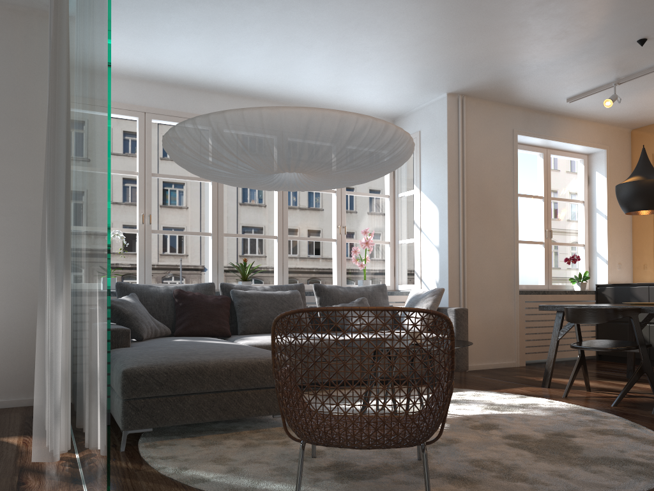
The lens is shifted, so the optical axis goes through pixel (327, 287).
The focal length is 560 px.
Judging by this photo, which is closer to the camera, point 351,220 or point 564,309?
point 564,309

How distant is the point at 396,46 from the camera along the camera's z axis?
4.60 m

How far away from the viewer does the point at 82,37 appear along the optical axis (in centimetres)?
244

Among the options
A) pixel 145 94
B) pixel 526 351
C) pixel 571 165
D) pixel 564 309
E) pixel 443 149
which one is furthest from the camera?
pixel 571 165

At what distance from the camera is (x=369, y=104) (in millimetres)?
5986

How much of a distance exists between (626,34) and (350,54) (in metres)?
2.17

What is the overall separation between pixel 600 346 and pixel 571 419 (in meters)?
0.85

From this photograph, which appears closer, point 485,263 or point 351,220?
point 485,263

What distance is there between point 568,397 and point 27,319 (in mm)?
3940

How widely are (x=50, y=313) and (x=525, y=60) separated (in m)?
4.33

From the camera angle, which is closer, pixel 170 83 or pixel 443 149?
pixel 170 83

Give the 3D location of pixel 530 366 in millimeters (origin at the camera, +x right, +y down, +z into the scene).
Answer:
(2172, 839, 6031)

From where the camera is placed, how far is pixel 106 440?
4.97 ft

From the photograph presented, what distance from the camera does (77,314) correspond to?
8.88ft

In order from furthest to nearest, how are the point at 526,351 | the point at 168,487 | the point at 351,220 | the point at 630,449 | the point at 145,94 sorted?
the point at 351,220 > the point at 526,351 > the point at 145,94 > the point at 630,449 > the point at 168,487

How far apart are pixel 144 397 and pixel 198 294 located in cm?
196

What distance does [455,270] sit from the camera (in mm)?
5673

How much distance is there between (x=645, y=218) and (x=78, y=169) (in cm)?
647

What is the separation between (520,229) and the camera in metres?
22.5

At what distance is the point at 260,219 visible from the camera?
55.7 meters

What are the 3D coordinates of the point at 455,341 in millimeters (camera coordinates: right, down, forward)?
(796, 332, 3491)

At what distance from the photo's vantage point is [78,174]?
2.66 meters

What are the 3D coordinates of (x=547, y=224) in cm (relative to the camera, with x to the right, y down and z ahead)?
(258, -75, 661)
